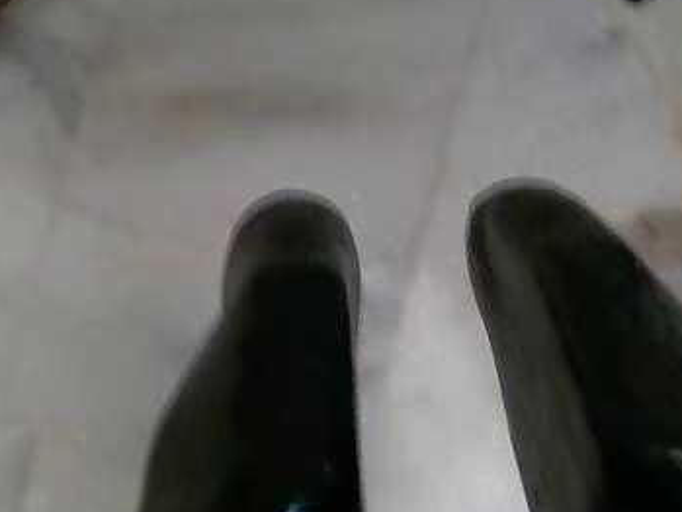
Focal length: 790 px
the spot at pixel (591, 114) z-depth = 0.71 meters
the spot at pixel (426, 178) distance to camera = 0.70 meters
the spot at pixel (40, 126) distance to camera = 0.72 meters
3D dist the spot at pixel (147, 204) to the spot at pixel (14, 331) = 0.16 meters
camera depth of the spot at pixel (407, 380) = 0.67 meters
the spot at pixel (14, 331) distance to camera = 0.68 meters
